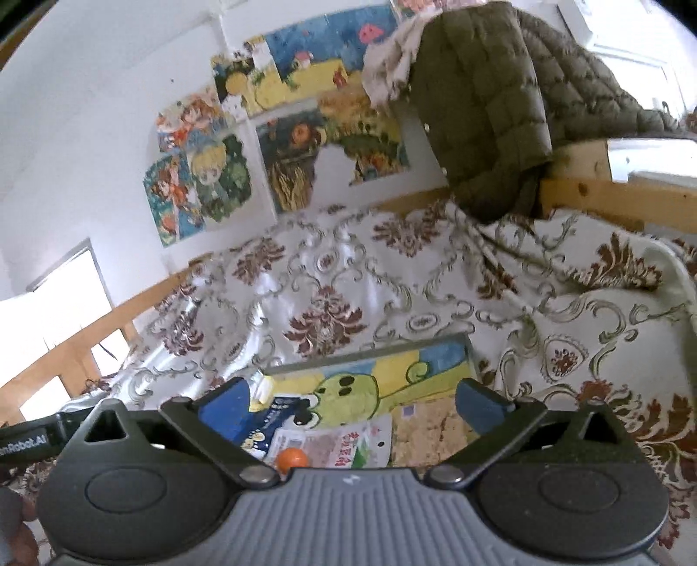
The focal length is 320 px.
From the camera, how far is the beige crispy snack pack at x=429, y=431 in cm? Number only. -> 30.5
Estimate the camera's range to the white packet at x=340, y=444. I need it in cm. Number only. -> 34.4
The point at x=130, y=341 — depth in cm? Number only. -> 73.2
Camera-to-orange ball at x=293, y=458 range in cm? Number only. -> 31.0
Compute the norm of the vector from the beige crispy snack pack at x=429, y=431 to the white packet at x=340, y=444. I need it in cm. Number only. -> 10.5
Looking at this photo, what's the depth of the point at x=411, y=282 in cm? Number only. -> 66.7
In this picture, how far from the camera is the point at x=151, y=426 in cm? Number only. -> 7.0
